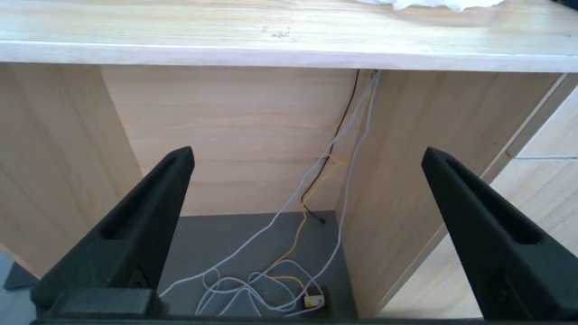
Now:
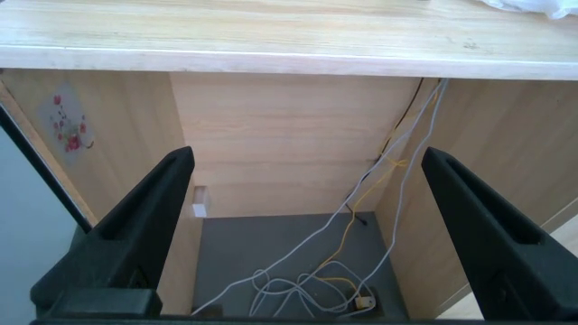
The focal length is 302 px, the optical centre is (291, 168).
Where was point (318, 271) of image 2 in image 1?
[270, 269]
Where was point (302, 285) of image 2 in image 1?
[251, 284]
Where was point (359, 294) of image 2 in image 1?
[307, 293]
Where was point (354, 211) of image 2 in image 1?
[313, 210]
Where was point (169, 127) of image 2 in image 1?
[97, 124]
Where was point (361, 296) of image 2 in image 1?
[309, 295]
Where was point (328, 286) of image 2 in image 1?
[278, 285]
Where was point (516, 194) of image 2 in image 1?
[426, 190]
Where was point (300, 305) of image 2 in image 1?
[248, 304]
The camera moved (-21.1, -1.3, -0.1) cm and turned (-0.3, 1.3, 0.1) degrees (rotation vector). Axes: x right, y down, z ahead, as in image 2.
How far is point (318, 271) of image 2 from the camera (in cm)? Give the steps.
In image 1: (270, 269)
Lens distortion: small
Corrected for the turn = (270, 269) rotated by (0.3, -1.3, -0.1) degrees = (263, 267)
Parallax in x = 263 - 318 = -55 px
Pixels from centre = 263 - 291 = -28 px
Depth = (focal length * move right - pixels from centre * move ahead) / parallax = (302 * (-21.1) - (-28) * (-0.1)) / (-55) = (-6372.2 - 2.8) / (-55) = -6375 / (-55) = 115.9 cm
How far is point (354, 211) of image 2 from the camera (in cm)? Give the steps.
In image 1: (313, 210)
Lens distortion: small
Corrected for the turn = (313, 210) rotated by (0.3, -1.3, -0.1) degrees = (306, 208)
Parallax in x = 306 - 354 = -48 px
Pixels from centre = 306 - 291 = 15 px
Depth = (focal length * move right - pixels from centre * move ahead) / parallax = (302 * (-21.1) - 15 * (-0.1)) / (-48) = (-6372.2 - (-1.5)) / (-48) = -6370.7 / (-48) = 132.7 cm
